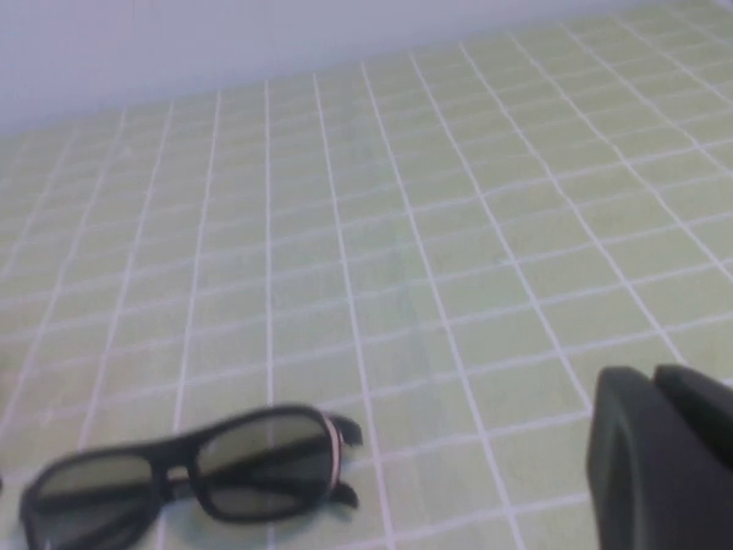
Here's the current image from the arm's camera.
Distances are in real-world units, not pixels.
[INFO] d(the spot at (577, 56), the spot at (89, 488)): 0.533 m
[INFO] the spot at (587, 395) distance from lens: 0.329 m
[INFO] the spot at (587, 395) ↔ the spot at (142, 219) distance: 0.347 m
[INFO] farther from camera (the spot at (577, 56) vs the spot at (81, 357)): the spot at (577, 56)
